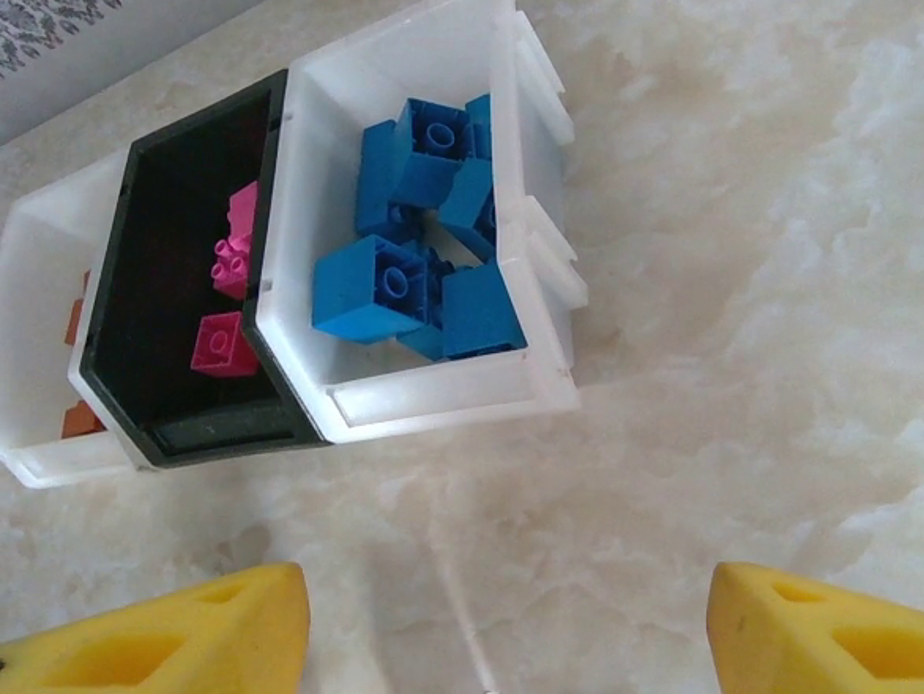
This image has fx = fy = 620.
**Question:** If the robot turns its camera a little to the right, does the black bin at pixel (183, 417) move toward the middle of the view?
(a) yes (b) no
**Answer:** b

**Question:** Turn this photo upside down. Is the gripper then to the right or left of the blue brick at pixel (369, 286)?
(a) left (b) right
**Answer:** a

